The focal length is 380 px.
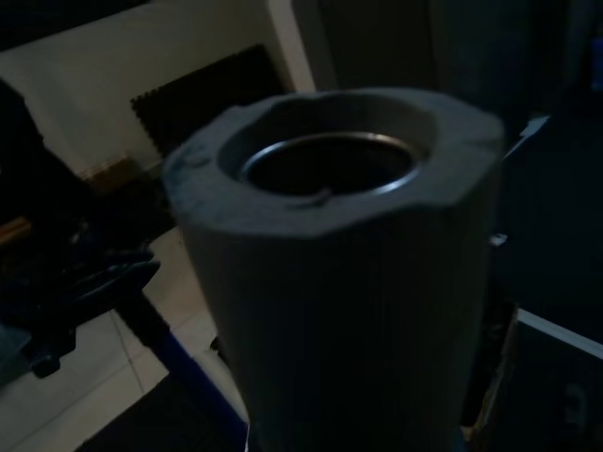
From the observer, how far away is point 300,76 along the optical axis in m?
1.571

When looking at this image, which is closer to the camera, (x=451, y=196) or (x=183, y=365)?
(x=451, y=196)

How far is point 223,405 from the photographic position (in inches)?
15.09

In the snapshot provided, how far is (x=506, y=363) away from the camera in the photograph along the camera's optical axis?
70.3 cm

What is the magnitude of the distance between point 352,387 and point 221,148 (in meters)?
0.049

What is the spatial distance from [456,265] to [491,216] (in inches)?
0.40

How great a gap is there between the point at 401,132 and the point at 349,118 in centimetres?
1.2

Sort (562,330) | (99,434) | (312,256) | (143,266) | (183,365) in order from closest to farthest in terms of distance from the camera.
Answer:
(312,256), (143,266), (183,365), (562,330), (99,434)

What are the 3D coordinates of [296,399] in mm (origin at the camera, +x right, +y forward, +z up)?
(-1, 71, -32)

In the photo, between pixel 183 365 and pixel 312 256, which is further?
pixel 183 365

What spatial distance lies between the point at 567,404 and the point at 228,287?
2.896 ft

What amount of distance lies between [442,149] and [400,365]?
3.7 centimetres

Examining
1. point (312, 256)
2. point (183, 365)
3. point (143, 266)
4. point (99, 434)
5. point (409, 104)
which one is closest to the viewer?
point (312, 256)

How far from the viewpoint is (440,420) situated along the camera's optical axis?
0.078m

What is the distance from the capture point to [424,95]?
3.04 inches

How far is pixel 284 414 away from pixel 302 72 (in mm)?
1603

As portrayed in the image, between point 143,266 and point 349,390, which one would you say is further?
point 143,266

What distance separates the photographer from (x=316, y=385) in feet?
0.222

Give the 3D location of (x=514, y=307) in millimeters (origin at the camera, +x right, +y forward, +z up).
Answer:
(417, 756, -165)

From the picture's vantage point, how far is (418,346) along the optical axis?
0.064 m

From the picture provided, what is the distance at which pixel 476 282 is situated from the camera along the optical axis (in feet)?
0.213

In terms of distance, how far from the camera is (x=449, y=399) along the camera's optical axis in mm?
77

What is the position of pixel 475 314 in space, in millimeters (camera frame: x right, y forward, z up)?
(32, 70, -17)
